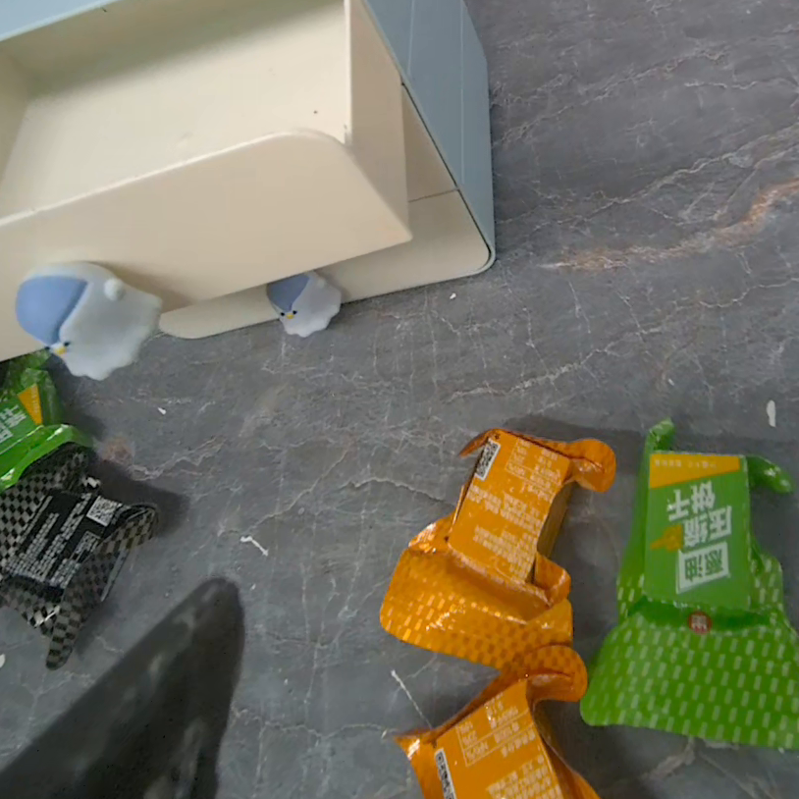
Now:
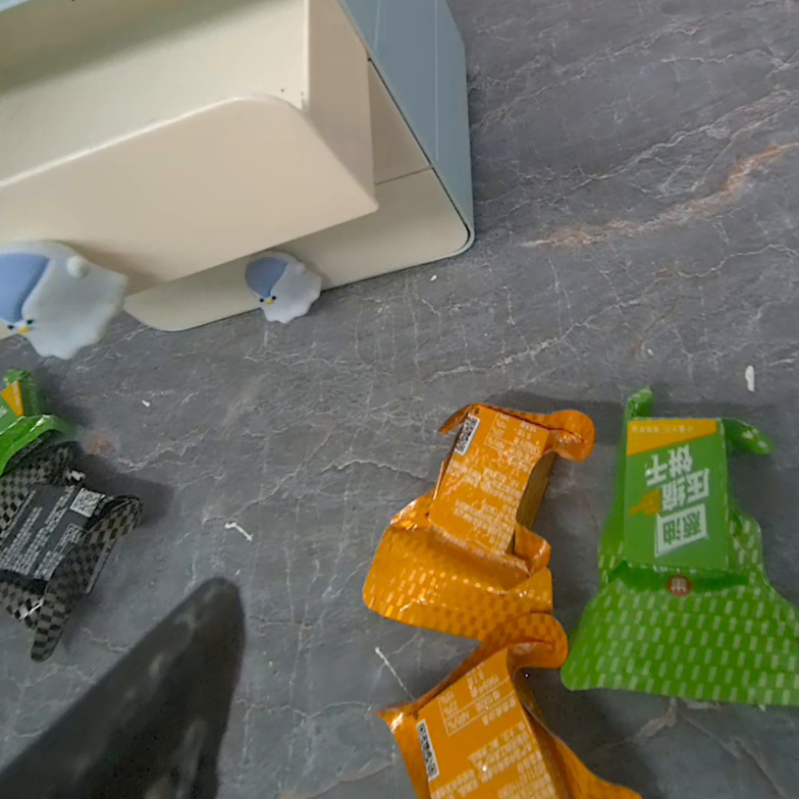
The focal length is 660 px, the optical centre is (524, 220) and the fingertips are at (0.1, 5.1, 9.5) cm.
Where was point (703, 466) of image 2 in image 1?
[726, 503]
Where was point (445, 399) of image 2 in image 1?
[463, 420]
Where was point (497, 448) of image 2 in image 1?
[517, 474]
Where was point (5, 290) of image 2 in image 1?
[43, 312]
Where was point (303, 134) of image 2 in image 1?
[345, 168]
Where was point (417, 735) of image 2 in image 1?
[435, 763]
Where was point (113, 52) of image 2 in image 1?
[144, 64]
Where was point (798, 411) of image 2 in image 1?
out of view
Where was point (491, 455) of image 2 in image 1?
[511, 482]
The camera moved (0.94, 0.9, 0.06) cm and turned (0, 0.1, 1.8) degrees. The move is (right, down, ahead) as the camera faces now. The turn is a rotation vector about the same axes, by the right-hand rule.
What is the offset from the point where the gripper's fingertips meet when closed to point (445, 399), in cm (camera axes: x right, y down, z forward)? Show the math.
Match in image 1: (463, 420)
Lens distortion: small
Corrected for the turn = (463, 420) rotated by (0, -0.1, -1.8) degrees = (468, 422)
Shift in x = 468 - 445 = 23 px
Pixels from centre = 468 - 524 = -56 px
Depth = (focal length × move right - pixels from centre × move ahead) / shift = (660 × 0.94 - (-56) × 0.06) / 23 = (620.4 - (-3.36)) / 23 = 623.76 / 23 = 27.1 cm
Right of the camera ≈ -3.3 cm
Down from the camera ≈ 6.9 cm
Offset = (right, down, depth) - fingertips = (-3.3, 6.9, 27.1) - (0.1, 5.1, 9.5) = (-3.4, 1.8, 17.6) cm
Between the fingers? no
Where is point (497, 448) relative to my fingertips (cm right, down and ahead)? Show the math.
Match in image 1: (517, 474)
Lens distortion: small
Corrected for the turn = (517, 474) rotated by (0, -0.1, -1.8) degrees = (524, 474)
Shift in x = 524 - 497 = 27 px
Pixels from centre = 524 - 524 = 0 px
Depth = (focal length × move right - pixels from centre × move ahead) / shift = (660 × 0.94 - 0 × 0.06) / 27 = (620.4 - 0) / 27 = 620.4 / 27 = 23.0 cm
Right of the camera ≈ -0.9 cm
Down from the camera ≈ 7.4 cm
Offset = (right, down, depth) - fingertips = (-0.9, 7.4, 23.0) - (0.1, 5.1, 9.5) = (-1.0, 2.3, 13.5) cm
Between the fingers? no
